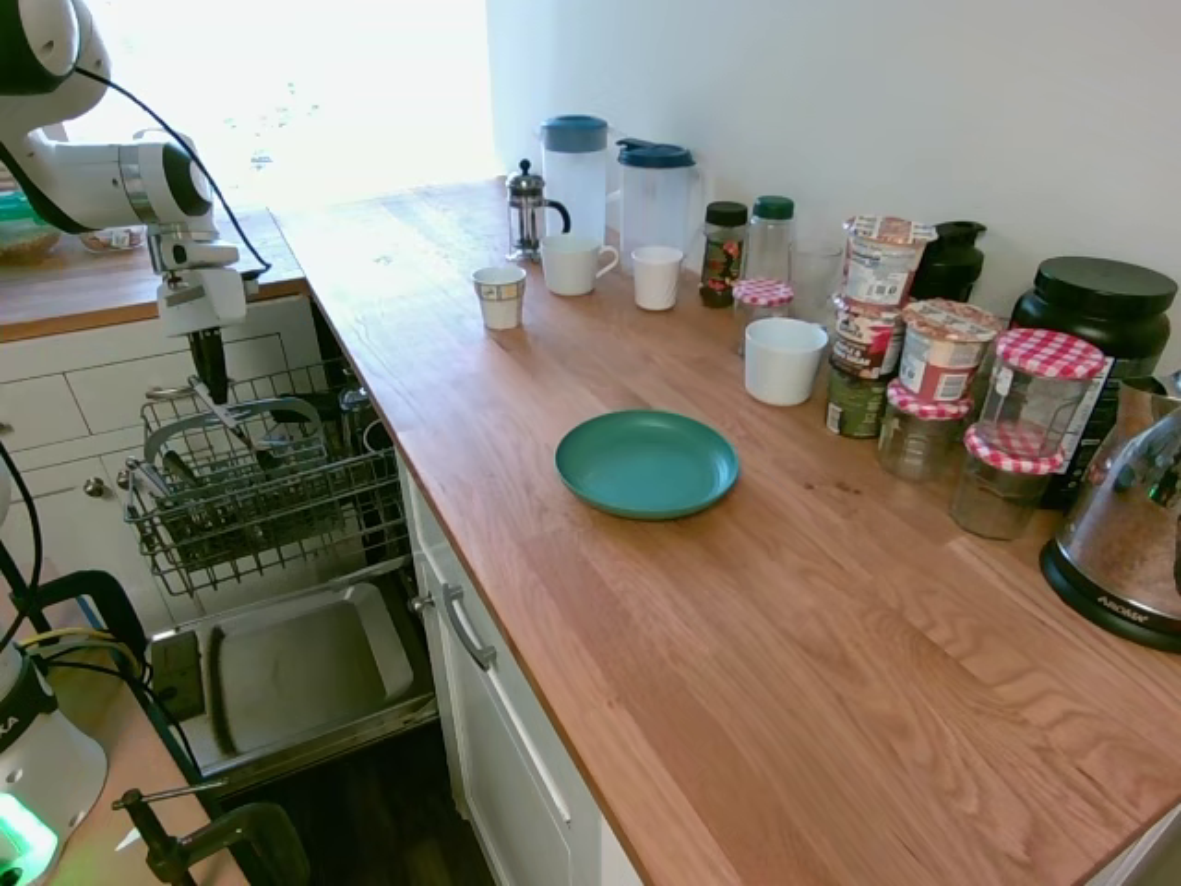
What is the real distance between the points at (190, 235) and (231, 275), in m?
0.081
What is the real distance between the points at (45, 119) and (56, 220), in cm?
19.8
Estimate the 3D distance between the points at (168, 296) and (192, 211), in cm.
17.6
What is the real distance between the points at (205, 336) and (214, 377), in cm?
5.6
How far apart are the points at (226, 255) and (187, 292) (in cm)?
8.6
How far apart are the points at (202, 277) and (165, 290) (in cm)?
14.9
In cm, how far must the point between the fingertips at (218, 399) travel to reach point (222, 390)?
1.7
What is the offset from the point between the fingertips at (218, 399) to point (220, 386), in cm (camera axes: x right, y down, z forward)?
0.8, -1.7, -1.1
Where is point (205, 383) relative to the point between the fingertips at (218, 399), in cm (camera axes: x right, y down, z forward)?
-1.3, -2.2, -1.0
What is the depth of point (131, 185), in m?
0.818
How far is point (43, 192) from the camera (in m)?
0.790
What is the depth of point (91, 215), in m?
0.827
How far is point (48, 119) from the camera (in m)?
0.662
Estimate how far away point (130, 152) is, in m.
0.818
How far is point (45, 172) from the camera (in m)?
0.771
